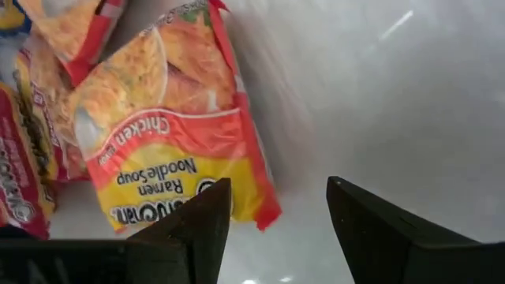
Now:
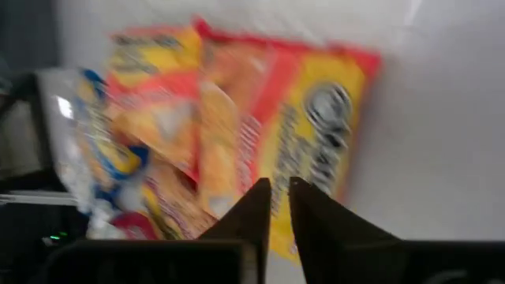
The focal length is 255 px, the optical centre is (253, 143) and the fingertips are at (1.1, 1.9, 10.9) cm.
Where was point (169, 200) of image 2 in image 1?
[41, 88]
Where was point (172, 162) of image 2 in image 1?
[50, 43]
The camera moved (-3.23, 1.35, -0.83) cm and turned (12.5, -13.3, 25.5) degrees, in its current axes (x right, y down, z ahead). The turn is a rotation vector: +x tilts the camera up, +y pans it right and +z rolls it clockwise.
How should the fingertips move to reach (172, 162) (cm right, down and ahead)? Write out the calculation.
Same point in image 1: (50, 43)
Lens distortion: small
With the camera's turn undone = (50, 43) rotated by (-12.5, 13.3, -25.5) degrees = (127, 179)
Parallax in x = 127 - 172 = -45 px
Pixels from centre = 127 - 253 = -126 px
Depth = (focal length * move right - pixels from centre * move ahead) / parallax = (255 * (-3.23) - (-126) * (-0.83)) / (-45) = (-823.65 - 104.58) / (-45) = -928.23 / (-45) = 20.6 cm
Right of the camera = (x - centre x) * depth / focal length = (172 - 253) * 20.6 / 255 = -6.5 cm
Down from the camera = (y - centre y) * depth / focal length = (162 - 143) * 20.6 / 255 = 1.5 cm
Offset = (right, down, depth) - fingertips = (-6.5, 1.5, 20.6) - (1.1, 1.9, 10.9) = (-7.6, -0.4, 9.7) cm
Is that point where the fingertips would close? no
